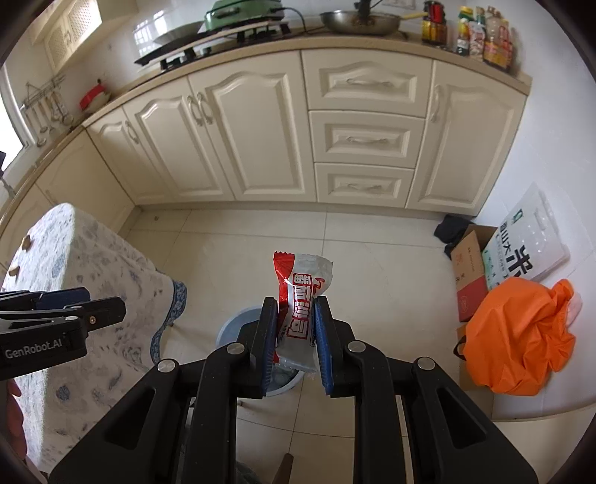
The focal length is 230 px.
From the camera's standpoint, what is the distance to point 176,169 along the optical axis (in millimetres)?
981

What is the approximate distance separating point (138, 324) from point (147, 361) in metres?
0.094

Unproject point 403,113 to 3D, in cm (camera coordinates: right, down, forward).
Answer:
(36.3, -42.8, 60.0)

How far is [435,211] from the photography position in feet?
3.033

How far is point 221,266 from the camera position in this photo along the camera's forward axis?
100.2 cm

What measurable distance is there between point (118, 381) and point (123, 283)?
147 mm

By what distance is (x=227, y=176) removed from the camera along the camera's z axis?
98.2 centimetres

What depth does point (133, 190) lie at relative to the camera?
3.779ft

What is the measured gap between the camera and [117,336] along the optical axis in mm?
250

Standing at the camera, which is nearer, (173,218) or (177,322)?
(177,322)

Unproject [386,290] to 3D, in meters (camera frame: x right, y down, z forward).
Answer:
(0.364, 0.177, 0.830)

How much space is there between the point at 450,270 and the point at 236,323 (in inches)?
34.41

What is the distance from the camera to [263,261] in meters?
0.985

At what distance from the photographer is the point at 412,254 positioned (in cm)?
90.2

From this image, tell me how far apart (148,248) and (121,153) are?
0.571 meters

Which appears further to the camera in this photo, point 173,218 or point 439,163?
point 173,218

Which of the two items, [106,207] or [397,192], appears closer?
[397,192]
